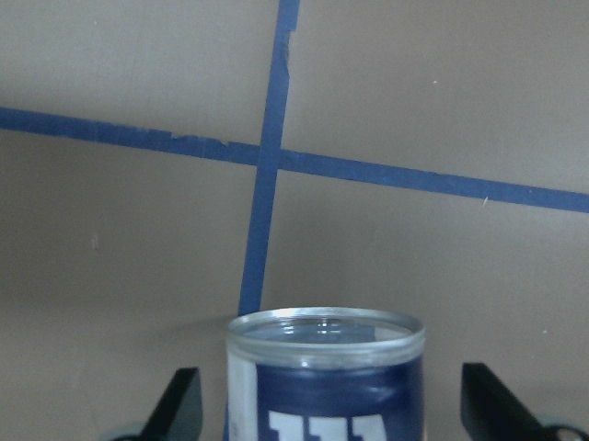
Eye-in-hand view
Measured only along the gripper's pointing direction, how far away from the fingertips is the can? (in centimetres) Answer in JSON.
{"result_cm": 2.2}
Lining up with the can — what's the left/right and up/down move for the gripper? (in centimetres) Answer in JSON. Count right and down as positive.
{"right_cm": 0.9, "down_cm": 2.1}
